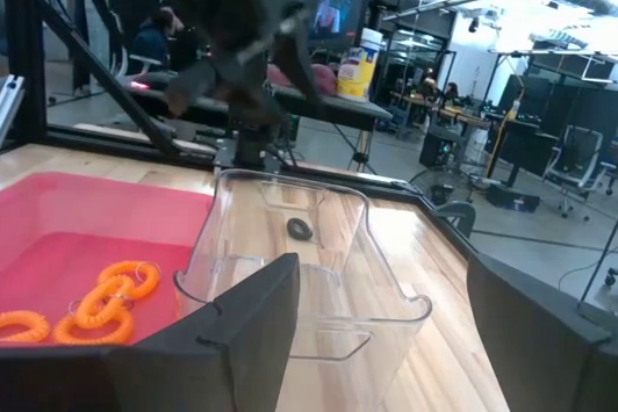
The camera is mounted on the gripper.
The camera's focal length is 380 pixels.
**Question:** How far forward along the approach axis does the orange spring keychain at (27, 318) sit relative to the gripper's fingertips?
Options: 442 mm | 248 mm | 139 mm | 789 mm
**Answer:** 139 mm

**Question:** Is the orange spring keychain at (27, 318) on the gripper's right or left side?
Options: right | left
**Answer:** left

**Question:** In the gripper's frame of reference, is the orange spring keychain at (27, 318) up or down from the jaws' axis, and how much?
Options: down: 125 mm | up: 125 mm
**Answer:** down: 125 mm

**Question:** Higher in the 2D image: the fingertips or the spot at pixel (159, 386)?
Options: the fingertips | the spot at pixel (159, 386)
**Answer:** the fingertips

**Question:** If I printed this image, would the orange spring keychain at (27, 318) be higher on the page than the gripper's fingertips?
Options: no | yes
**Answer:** no

